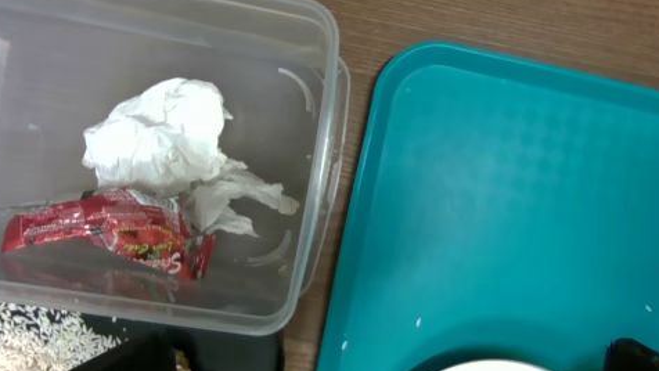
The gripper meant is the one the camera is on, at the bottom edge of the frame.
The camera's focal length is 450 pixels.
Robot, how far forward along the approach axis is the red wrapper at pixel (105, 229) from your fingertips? 0.179 m.
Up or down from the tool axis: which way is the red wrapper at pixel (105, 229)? Down.
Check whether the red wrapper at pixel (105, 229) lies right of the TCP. Nope.
